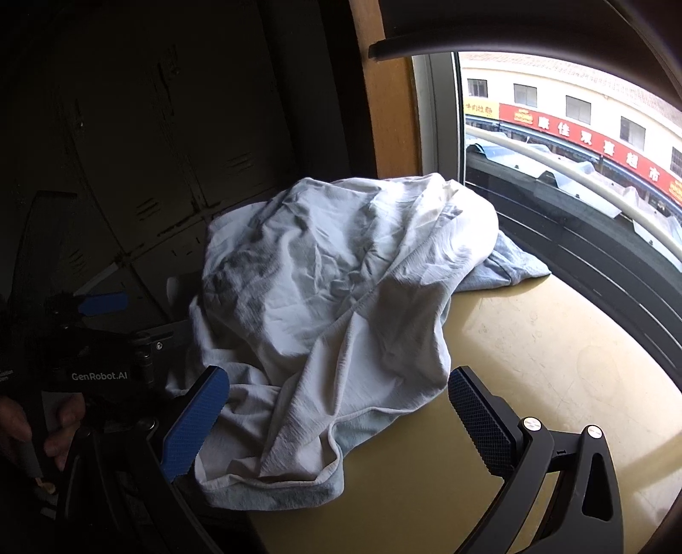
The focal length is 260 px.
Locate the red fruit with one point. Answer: can't see any red fruit
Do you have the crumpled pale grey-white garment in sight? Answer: yes
